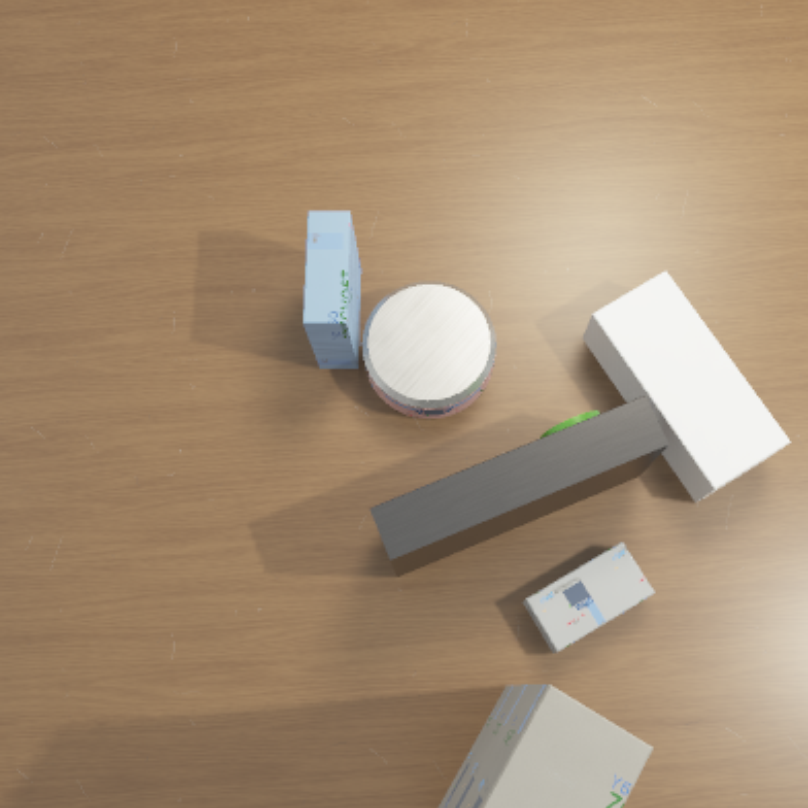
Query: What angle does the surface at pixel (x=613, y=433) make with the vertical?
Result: 90 degrees.
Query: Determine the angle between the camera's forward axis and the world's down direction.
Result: 15 degrees.
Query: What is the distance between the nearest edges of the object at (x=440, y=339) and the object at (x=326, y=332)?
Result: 0.4 centimeters.
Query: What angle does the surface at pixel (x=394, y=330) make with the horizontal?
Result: 0 degrees.
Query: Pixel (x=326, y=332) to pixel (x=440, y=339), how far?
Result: 7.8 centimeters.
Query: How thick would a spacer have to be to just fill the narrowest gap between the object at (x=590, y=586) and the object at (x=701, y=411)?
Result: 5.8 centimeters.
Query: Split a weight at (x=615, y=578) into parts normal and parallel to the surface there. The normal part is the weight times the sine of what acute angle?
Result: 90 degrees.
